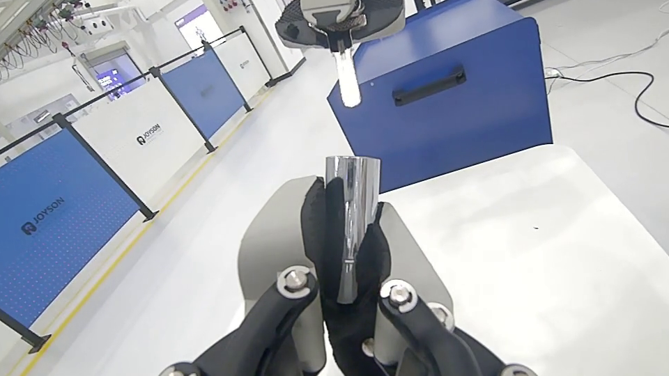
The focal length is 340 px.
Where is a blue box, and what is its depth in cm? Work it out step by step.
Position in the image: (453, 90)
Edge pixels: (336, 117), (541, 57)
Size in the image = √((541 − 336)² + (117 − 57)²) = 214 px
Actual size ≈ 40.4 cm
Distance from the camera = focal length × actual size / size in the image = 340 × 40.4 / 214 = 64.2 cm
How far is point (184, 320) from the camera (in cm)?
174.3
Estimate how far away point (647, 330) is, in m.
0.32
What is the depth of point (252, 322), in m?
0.08
